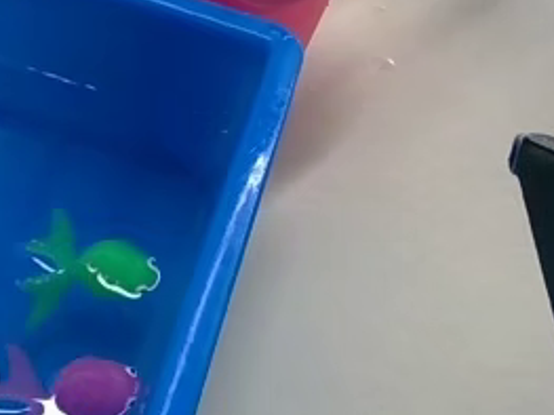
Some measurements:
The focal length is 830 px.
[request] How far into the scene is the pink fish at (60, 390), counting from the camera (inches)?
[reply] It's roughly 8.7 inches from the lens.
[request] When you look at this picture and think about how far things are from the camera, which would you say is nearer, the green fish at (100, 266) or pixel (205, 317)?
[reply] The nearer one is pixel (205, 317).
[request] Can you tell me whether pixel (424, 121) or pixel (110, 363) is closer to the camera?
[reply] Closer: pixel (110, 363)
[request] What depth does the camera see pixel (536, 119) at (inches)?
[reply] About 14.8 inches.
[request] Please determine how far apart pixel (205, 317) and pixel (53, 255) are. (in inches)
[reply] It comes to 3.2 inches.
[request] How far back from the lens is pixel (53, 255) (inches)?
[reply] That's 9.8 inches.
[request] Estimate the real-world distance between the green fish at (100, 266) and the pink fish at (60, 390). (in inches)
[reply] Roughly 1.5 inches in a straight line.
